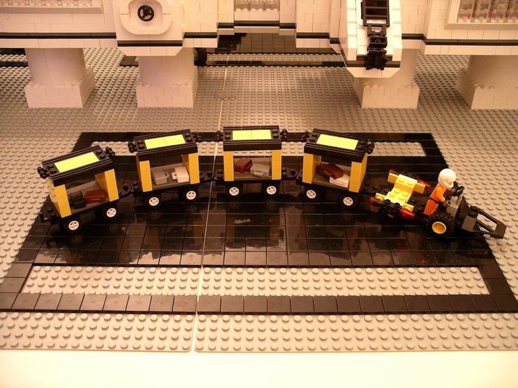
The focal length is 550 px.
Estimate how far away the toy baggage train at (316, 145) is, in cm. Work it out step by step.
Opposite edges: (43, 211), (499, 220)
Physical span ≈ 37.9 cm
Span in pixels = √((499 − 43)² + (220 − 211)²) = 456 px
Distance = focal length × physical span ÷ span in pixels = 550 × 37.9 ÷ 456 = 45.7 cm
